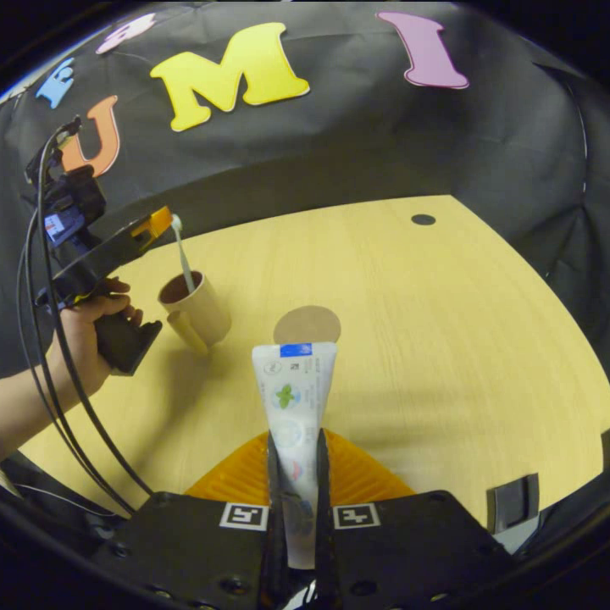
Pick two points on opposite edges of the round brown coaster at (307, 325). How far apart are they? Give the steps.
Physical span ~ 8.7 cm
Edges: (276, 325), (339, 323)
Span in pixels = sqrt((339 - 276)**2 + (325 - 323)**2) = 63 px
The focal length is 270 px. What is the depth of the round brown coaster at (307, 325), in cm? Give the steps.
Depth = focal length * physical span / span in pixels = 270 * 8.7 / 63 = 37.3 cm
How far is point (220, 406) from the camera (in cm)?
29.6
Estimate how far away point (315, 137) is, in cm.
50.7
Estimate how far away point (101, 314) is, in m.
0.185
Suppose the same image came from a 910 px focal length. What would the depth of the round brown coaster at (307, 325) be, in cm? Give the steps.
Depth = focal length * physical span / span in pixels = 910 * 8.7 / 63 = 125.7 cm
